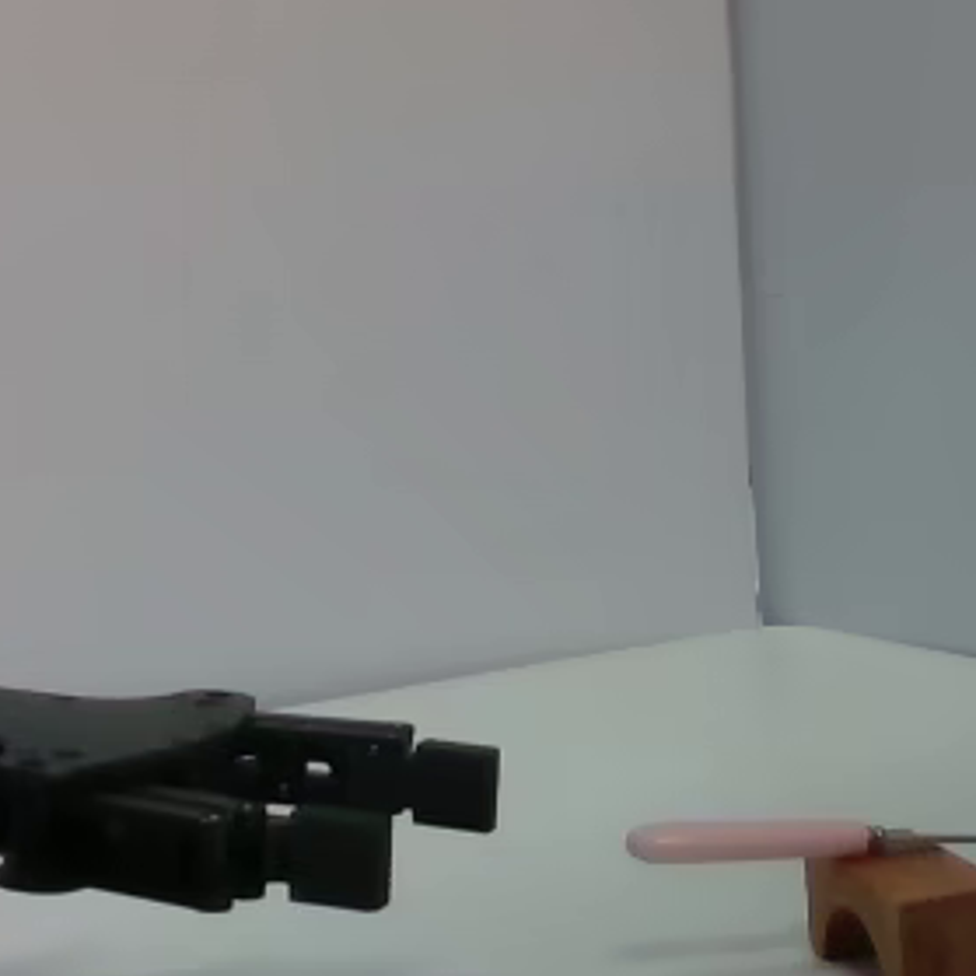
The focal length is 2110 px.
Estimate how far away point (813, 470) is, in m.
0.97
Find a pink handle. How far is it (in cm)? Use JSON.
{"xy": [757, 837], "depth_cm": 51.3}
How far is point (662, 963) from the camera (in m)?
0.55
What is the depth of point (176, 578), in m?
0.90
